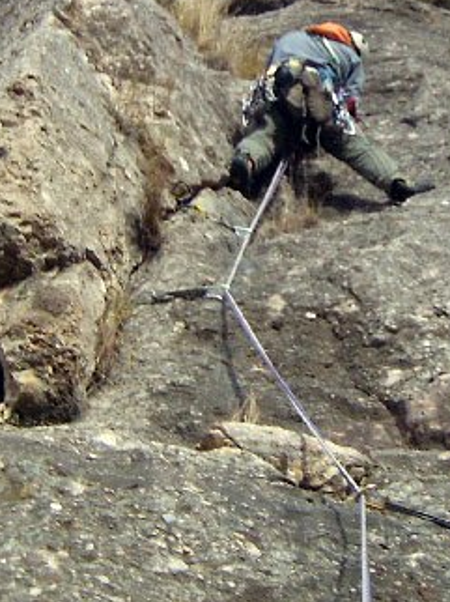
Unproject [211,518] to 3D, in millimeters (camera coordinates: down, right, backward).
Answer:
(664, -38, -4236)

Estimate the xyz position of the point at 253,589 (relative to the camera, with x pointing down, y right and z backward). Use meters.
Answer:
(0.83, 0.08, -3.97)

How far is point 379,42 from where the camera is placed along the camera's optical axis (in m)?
10.3

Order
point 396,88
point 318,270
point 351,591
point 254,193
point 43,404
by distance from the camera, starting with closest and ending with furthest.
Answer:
point 351,591, point 43,404, point 318,270, point 254,193, point 396,88

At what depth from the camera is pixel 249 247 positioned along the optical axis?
693 centimetres

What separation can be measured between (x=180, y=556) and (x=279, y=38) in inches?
250

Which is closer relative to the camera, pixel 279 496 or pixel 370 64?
pixel 279 496

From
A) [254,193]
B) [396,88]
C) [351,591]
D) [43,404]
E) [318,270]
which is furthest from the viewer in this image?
[396,88]

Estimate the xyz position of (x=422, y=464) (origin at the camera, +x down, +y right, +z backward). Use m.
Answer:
(0.59, 0.71, -4.91)

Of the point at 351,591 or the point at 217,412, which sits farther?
the point at 217,412

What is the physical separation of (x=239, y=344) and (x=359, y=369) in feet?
1.81

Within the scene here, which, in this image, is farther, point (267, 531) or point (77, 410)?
point (77, 410)

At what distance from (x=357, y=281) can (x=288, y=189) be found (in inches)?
70.6

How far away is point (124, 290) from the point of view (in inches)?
248

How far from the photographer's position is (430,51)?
1010cm

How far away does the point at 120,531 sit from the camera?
13.3 feet

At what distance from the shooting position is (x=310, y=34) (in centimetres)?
909

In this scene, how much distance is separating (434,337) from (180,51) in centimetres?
332

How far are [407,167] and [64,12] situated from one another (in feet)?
7.24

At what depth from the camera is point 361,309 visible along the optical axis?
607cm

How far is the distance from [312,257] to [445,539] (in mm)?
2530

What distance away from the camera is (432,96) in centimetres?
898

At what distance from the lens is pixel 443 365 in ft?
18.3
